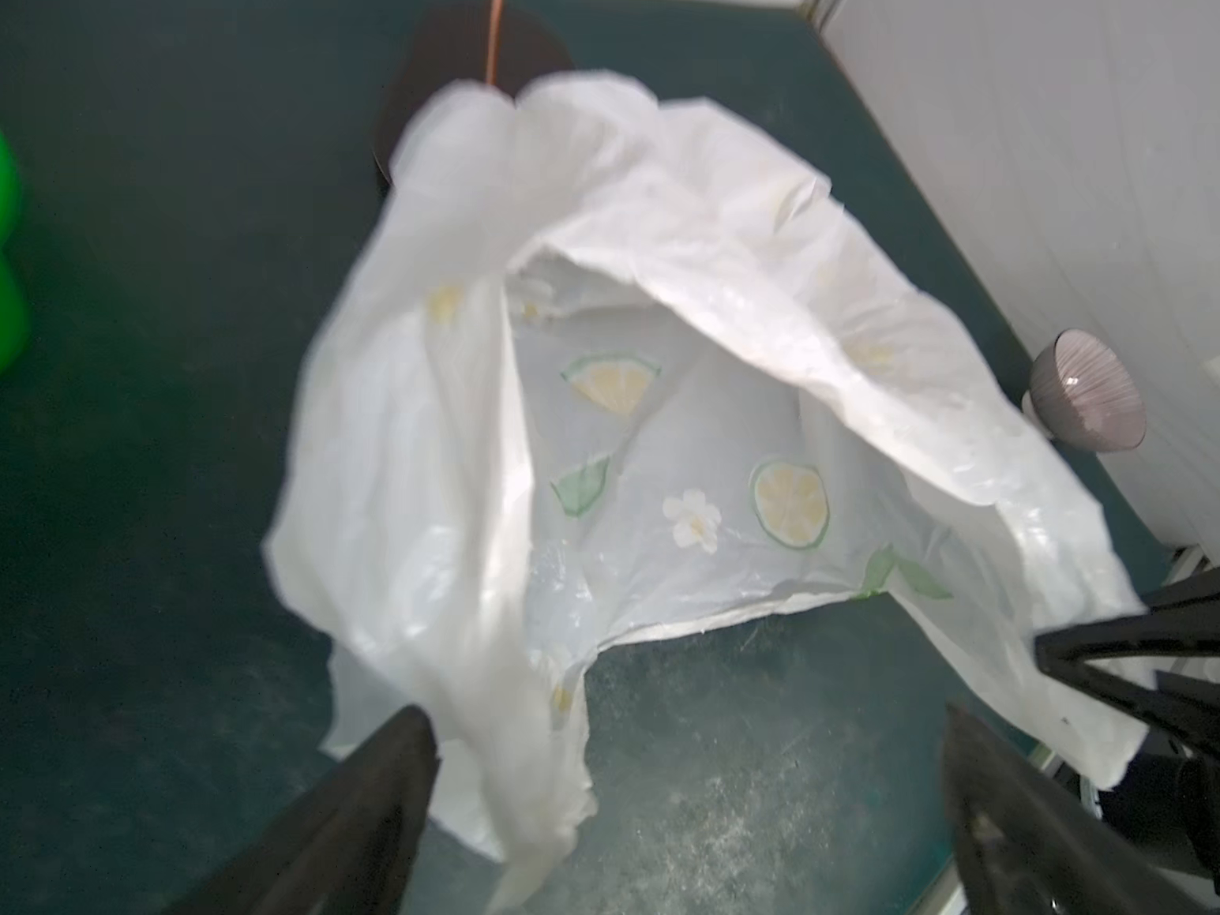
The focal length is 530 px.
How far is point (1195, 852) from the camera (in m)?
0.32
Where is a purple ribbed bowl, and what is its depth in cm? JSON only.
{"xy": [1086, 387], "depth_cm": 49.8}
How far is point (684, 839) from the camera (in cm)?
27.5
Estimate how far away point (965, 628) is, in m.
0.24
